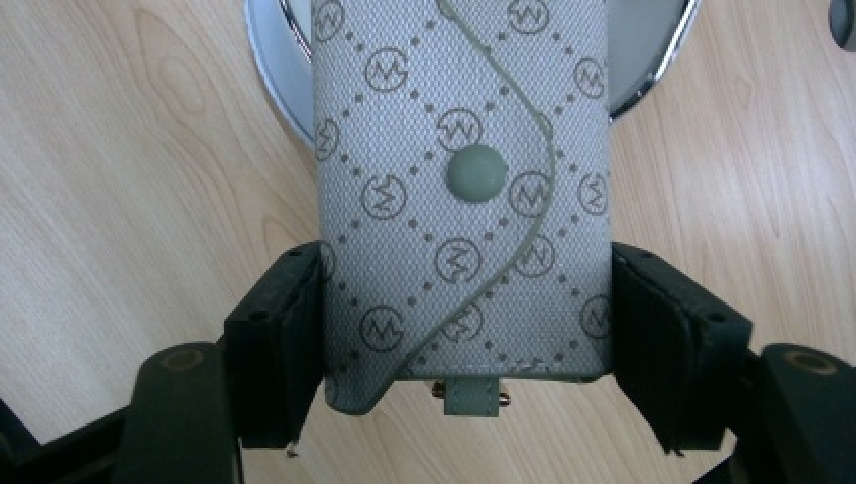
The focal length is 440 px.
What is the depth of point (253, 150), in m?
0.20
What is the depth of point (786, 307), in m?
0.30
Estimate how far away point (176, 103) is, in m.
0.19
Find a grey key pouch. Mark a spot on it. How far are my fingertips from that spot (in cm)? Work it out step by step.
Where the fingertips would meet: pixel (461, 267), depth ≈ 11.2 cm
Grey key pouch: pixel (459, 190), depth ≈ 7.9 cm
Forward = object depth - fingertip depth = 7.9 - 11.2 = -3.3 cm
Right of the fingertips ≈ -0.3 cm
Down from the fingertips ≈ -1.6 cm
Straight-line distance = √(forward² + right² + down²) = √((-3.3)² + (-0.3)² + (-1.6)²) = 3.7 cm
